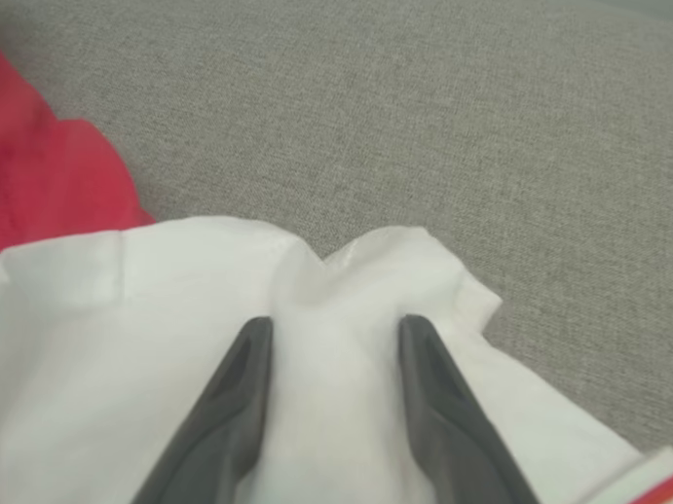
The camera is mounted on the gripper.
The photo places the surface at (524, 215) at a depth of 7 inches.
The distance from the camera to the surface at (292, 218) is 7 inches.
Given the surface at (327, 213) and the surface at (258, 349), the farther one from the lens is the surface at (327, 213).
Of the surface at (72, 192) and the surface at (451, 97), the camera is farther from the surface at (451, 97).
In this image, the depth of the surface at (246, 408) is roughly 3 inches.
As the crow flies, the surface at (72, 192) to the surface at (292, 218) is 3 inches.
